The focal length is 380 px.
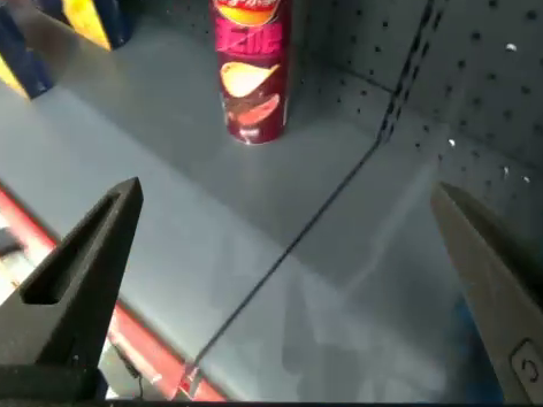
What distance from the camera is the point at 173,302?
337 mm

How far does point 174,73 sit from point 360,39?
24.4cm

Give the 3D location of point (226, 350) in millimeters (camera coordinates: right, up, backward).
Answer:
(-38, -123, -314)

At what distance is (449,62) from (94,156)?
0.38 m

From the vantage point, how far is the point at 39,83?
461mm

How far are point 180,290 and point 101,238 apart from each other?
264 mm

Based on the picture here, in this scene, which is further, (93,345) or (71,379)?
(93,345)

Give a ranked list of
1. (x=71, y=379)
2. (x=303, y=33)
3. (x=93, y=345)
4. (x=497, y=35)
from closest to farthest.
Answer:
(x=71, y=379)
(x=93, y=345)
(x=497, y=35)
(x=303, y=33)

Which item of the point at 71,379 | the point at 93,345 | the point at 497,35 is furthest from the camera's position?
the point at 497,35

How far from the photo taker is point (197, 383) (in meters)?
0.30

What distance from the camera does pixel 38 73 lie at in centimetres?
45.1

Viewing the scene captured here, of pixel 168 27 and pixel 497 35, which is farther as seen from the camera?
pixel 168 27

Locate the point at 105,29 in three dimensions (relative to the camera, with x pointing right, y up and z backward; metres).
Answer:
(-0.218, 0.229, -0.485)

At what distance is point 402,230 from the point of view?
1.239 ft

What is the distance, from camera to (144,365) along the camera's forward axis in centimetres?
31.7

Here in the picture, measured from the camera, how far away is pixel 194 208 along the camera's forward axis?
388 mm

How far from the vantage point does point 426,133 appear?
42.1cm

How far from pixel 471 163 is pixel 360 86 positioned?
147 millimetres

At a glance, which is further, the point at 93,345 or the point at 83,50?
the point at 83,50

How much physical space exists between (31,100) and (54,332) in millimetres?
503

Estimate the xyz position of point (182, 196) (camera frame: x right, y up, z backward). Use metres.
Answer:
(-0.094, 0.008, -0.396)

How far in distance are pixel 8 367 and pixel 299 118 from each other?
1.370 ft

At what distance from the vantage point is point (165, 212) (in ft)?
1.26
